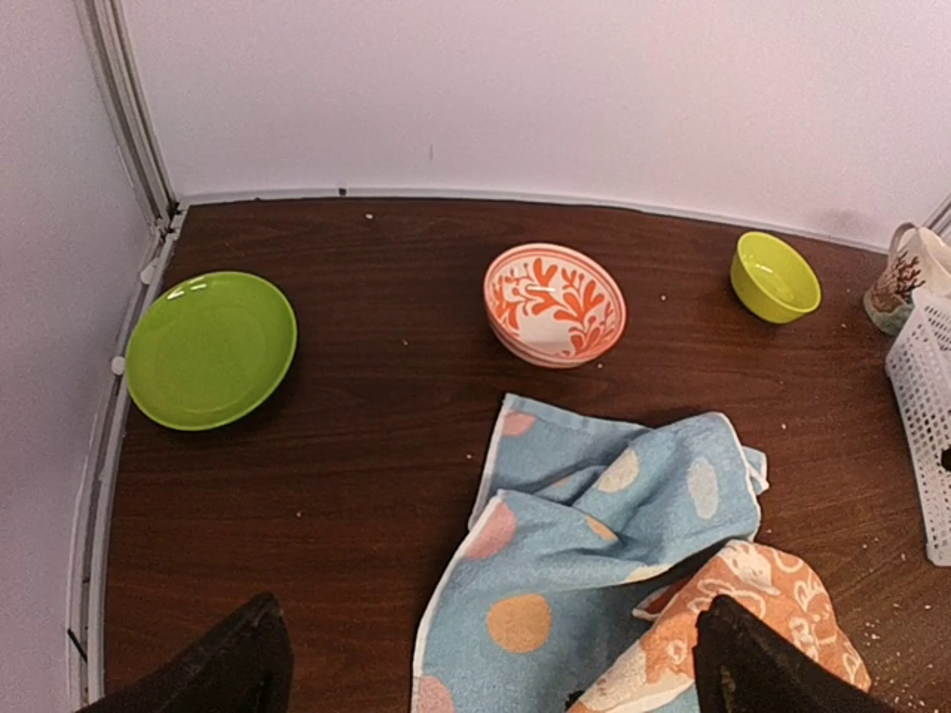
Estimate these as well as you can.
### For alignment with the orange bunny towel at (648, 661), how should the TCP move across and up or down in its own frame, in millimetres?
Right 89 millimetres and down 162 millimetres

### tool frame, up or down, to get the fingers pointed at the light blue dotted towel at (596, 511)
Down

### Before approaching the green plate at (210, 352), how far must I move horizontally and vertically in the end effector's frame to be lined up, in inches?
Left 9.2 inches and down 2.0 inches

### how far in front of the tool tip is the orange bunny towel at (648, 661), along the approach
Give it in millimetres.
Approx. 90 millimetres

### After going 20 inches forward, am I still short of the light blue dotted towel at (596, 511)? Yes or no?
No

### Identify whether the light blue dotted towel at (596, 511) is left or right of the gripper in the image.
Right

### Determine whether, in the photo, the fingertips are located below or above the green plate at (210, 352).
Below

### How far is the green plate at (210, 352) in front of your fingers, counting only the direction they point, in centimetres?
Approx. 27.7 centimetres

